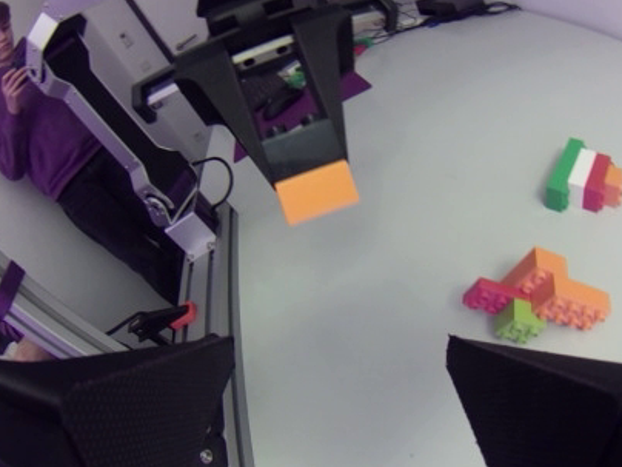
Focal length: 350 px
For my lab report, what is the width of the orange brick? A rough figure will do.

2 cm

What would the orange brick measure tip to tip? A rough figure will do.

3 cm

